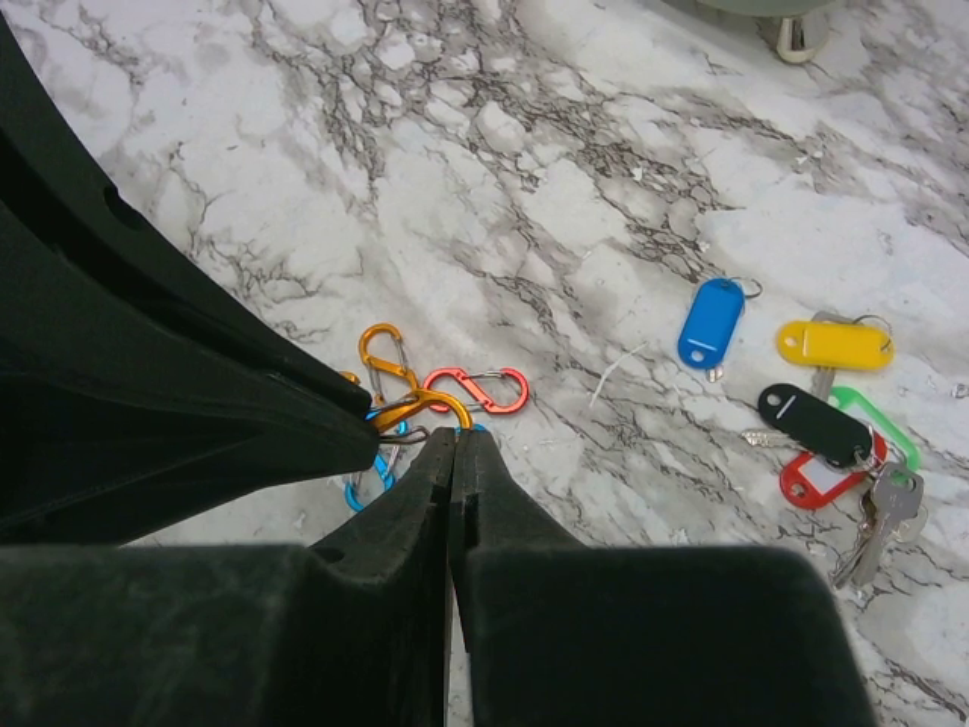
If this photo were flipped left to right, which half would the yellow key seen at (806,341) appear in, right or left?
A: left B: right
Answer: A
Does a rightward nudge carry the yellow key seen at (806,341) toward the centre or away from the centre of the image?
A: away from the centre B: toward the centre
Answer: A
Which half of the frame is the worse place to drop a tool that must not touch the black tag seen at (825,430), left or right?
A: right B: left
Answer: A
Cropping in from just one edge, from which edge, top or bottom, would the yellow key seen at (806,341) survive longer than the silver key seen at (897,491)?
A: top B: bottom
Answer: B
